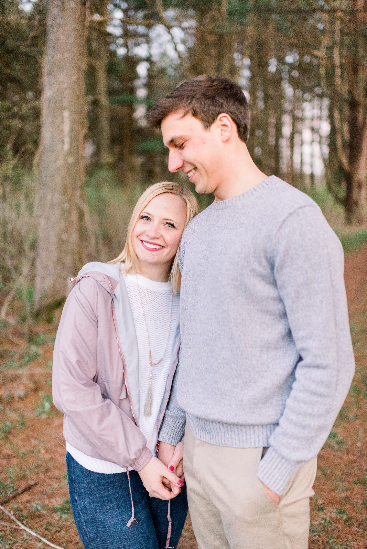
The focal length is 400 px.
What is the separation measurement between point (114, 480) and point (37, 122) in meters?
6.08

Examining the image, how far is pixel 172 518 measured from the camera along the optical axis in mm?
1991

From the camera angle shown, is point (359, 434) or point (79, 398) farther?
point (359, 434)

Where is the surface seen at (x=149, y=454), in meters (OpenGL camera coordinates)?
(-0.15, -0.78, -1.73)

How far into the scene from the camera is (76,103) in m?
5.02

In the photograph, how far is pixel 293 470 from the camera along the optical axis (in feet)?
4.40

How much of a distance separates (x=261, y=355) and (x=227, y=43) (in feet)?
31.6

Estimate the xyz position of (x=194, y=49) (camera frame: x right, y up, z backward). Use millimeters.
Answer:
(254, 5162, -9203)

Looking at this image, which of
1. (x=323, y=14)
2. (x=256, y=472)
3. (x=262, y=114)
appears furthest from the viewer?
(x=262, y=114)

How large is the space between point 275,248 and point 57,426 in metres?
3.50

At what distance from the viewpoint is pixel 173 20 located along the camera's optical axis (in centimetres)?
637

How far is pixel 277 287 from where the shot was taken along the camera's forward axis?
1369 millimetres

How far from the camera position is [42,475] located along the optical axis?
10.8ft

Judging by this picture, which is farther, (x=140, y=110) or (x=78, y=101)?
(x=140, y=110)

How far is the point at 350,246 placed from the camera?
9.54 metres

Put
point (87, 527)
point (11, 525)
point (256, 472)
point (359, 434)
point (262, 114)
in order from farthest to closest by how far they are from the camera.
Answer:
point (262, 114) → point (359, 434) → point (11, 525) → point (87, 527) → point (256, 472)

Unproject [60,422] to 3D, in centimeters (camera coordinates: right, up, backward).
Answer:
(-125, -150, -408)

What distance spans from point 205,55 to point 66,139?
5.78 m

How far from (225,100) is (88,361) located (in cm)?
119

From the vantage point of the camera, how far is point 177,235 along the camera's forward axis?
1967mm

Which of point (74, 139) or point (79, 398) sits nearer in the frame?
point (79, 398)

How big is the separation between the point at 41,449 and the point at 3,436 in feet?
1.37

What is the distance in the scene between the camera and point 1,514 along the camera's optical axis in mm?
2848
